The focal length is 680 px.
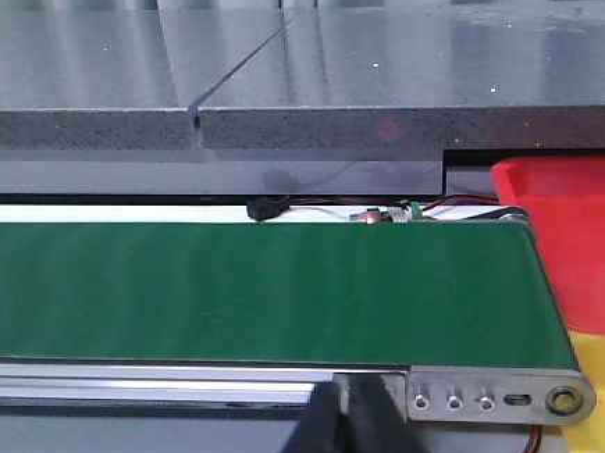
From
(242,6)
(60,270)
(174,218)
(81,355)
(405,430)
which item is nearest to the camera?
(405,430)

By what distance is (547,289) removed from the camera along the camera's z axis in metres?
0.353

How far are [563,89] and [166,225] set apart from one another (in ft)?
1.245

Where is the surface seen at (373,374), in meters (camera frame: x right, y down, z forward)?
(0.032, 0.066, 0.304)

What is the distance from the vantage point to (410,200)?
2.083 ft

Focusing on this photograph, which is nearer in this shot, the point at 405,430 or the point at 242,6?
the point at 405,430

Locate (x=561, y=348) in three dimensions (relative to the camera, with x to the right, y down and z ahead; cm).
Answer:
(11.8, 5.5, 30.6)

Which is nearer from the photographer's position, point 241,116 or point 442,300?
point 442,300

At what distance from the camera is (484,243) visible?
402mm

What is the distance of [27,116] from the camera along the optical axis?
63.3 centimetres

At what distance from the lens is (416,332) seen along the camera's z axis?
325mm

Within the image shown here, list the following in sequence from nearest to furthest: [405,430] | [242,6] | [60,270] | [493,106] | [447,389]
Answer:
[405,430]
[447,389]
[60,270]
[493,106]
[242,6]

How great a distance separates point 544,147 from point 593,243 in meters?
0.105

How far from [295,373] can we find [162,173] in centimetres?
39.1

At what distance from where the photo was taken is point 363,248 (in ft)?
1.344

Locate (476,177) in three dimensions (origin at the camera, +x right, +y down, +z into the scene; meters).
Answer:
(0.159, -0.045, 0.622)

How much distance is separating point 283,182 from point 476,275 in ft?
1.023

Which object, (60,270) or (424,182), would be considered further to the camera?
(424,182)

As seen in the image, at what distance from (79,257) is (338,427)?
0.358m

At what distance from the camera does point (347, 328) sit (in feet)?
1.094

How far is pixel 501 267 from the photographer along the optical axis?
375mm

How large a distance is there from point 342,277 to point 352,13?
0.802 metres

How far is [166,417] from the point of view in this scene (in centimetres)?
38.9
